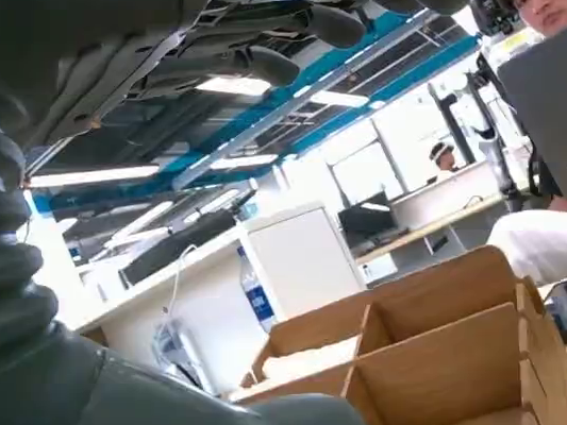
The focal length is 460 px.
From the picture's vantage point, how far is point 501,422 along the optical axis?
22.9cm

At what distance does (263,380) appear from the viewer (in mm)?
344

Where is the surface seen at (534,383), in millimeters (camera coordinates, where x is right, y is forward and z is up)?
(109, 190, -75)

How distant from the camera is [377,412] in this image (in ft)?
0.889

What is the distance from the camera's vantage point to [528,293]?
23.4 centimetres

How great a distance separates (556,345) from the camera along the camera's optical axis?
241mm

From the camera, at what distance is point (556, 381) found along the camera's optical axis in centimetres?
21.9

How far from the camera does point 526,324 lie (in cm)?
21.0

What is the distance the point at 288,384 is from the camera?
0.299m

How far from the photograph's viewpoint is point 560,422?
0.199 metres
